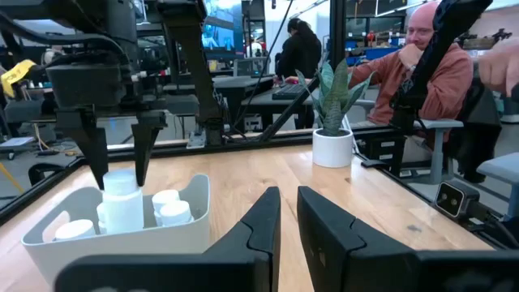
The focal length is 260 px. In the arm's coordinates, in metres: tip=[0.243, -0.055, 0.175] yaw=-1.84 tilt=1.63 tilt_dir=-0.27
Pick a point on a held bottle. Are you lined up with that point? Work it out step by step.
Held bottle: at (122, 199)
Going straight down, the gripper lands: below the image
Error right in the image ≈ -0.172 m
Error up in the image ≈ 0.167 m
Image right, in the arm's axes = (cos(yaw), sin(yaw)) = (cos(-1.84), sin(-1.84)) = (-0.266, -0.964)
Image up, in the arm's axes = (-sin(yaw), cos(yaw)) = (0.964, -0.266)
Move = error right × image right + error up × image up = -0.172 × (-0.266, -0.964) + 0.167 × (0.964, -0.266) = (0.207, 0.121) m
Goal = tip + move = (0.243, -0.055) + (0.207, 0.121) = (0.450, 0.066) m
Length of the move = √(0.207² + 0.121²) = 0.240 m
Lined up (within 0.02 m)? 0.240 ≥ 0.02, so no
